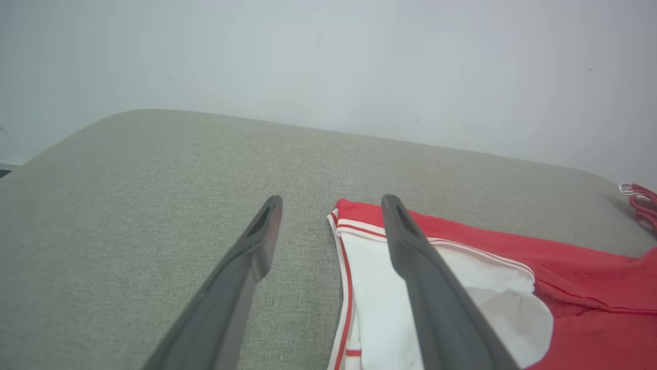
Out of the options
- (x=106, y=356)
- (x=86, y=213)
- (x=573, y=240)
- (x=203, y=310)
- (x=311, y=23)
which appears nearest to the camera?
(x=203, y=310)

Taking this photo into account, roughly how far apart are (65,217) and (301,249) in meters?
0.218

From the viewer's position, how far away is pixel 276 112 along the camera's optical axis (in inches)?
23.73

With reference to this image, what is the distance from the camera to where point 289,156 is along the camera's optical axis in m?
0.336

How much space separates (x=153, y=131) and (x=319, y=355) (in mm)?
369

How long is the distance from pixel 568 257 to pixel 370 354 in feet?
0.756

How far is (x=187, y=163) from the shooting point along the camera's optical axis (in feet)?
0.963

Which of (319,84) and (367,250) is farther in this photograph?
(319,84)

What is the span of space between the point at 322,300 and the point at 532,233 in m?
0.273

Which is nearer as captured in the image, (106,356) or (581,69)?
(106,356)

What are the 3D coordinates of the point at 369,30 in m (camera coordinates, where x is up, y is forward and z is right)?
(0.345, 0.511, 0.085)

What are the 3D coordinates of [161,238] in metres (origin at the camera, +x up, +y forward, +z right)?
(-0.037, 0.210, -0.144)

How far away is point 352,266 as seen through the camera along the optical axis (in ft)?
0.679

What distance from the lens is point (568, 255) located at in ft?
0.789

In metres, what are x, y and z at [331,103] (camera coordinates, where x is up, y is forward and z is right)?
(0.221, 0.597, 0.006)

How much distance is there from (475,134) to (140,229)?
74.1 centimetres

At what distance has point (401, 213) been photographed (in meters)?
0.095

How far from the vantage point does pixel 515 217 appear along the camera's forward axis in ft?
1.019

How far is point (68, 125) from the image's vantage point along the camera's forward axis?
593 mm

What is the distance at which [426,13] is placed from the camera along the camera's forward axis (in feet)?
1.625

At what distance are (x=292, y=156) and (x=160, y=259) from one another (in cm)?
19.6

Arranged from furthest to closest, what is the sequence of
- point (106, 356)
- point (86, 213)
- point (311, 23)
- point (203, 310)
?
point (311, 23) → point (86, 213) → point (106, 356) → point (203, 310)
